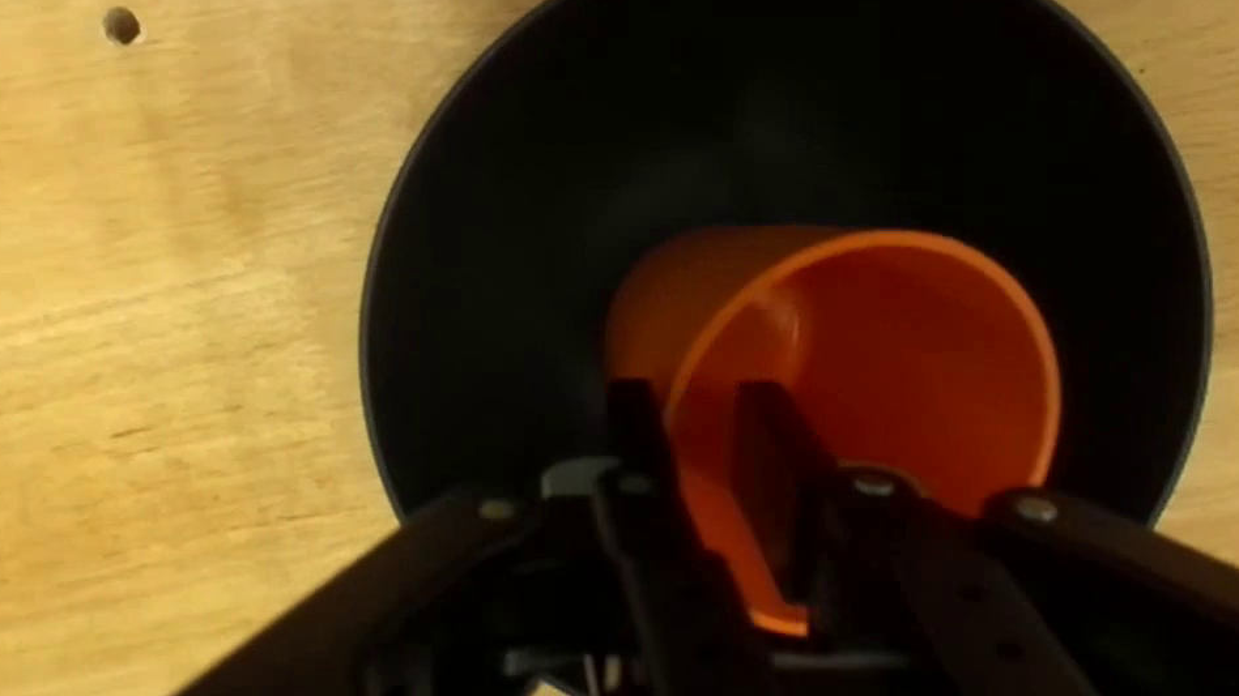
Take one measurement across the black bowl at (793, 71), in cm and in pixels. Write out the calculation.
True size ≈ 16.0 cm
Edge pixels: (383, 214), (1200, 224)
Size in the image = sqrt((1200 - 383)^2 + (224 - 214)^2) = 817 px
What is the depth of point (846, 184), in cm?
24.9
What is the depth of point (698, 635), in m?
0.091
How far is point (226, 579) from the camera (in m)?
0.282
